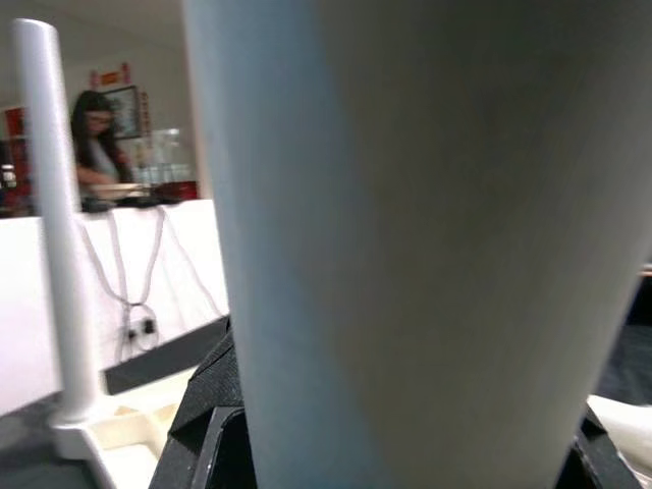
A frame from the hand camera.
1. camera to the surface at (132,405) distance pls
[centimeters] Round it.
Roughly 47 cm
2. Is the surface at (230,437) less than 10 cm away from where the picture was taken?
Yes
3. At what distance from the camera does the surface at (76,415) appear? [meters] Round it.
Roughly 0.43 m
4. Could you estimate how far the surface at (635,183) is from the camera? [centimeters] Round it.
Roughly 4 cm
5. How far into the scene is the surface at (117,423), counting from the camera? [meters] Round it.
Roughly 0.43 m
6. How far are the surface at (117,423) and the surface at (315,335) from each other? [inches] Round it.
Roughly 19 in
